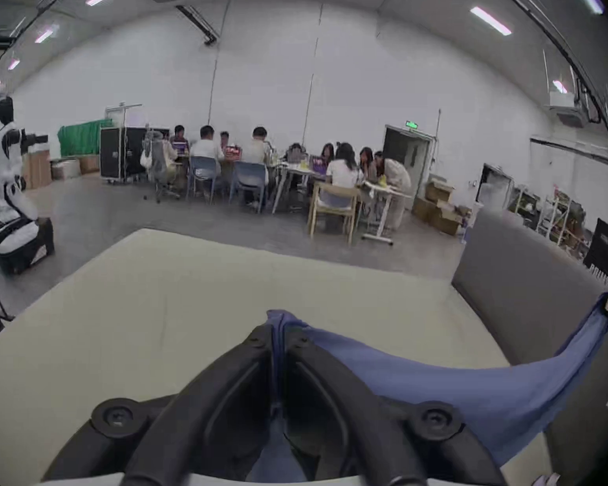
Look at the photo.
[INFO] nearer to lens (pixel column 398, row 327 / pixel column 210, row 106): pixel column 398, row 327
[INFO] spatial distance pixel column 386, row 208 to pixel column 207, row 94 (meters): 5.2
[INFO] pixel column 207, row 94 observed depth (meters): 4.6
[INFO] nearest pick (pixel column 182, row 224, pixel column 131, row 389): pixel column 131, row 389
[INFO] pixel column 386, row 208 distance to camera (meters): 2.9
